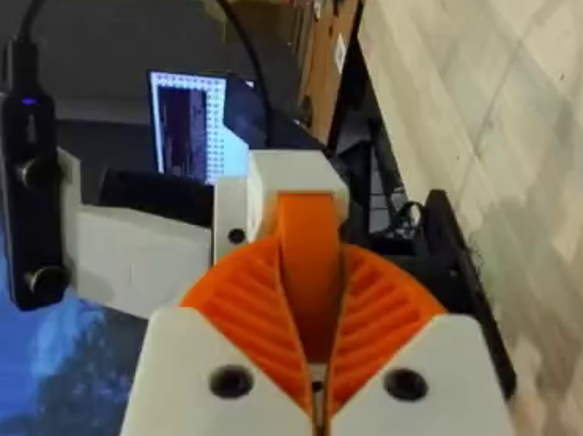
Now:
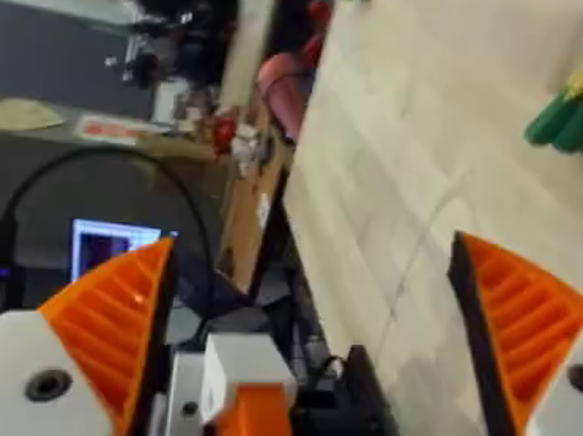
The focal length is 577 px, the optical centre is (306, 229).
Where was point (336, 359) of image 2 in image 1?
[413, 205]
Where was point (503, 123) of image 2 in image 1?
out of view
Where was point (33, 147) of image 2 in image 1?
out of view
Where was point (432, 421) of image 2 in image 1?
[518, 267]
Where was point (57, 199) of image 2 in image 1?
[128, 50]
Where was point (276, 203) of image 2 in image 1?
[352, 42]
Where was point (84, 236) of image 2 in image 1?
[162, 90]
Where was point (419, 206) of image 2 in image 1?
[513, 19]
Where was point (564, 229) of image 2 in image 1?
out of view
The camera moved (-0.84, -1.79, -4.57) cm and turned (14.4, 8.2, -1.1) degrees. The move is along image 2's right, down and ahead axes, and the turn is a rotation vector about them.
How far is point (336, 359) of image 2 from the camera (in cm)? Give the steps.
In image 1: (413, 205)
Lens distortion: small
Without the rotation = (413, 205) rotated by (-14.4, -8.2, 1.1) degrees = (329, 353)
Disparity in x = 329 - 336 = -7 px, too small to triangulate
Estimated depth ≈ 60.3 cm
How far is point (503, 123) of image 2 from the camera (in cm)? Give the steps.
In image 1: out of view, so can't triangulate
Estimated depth ≈ 38.1 cm
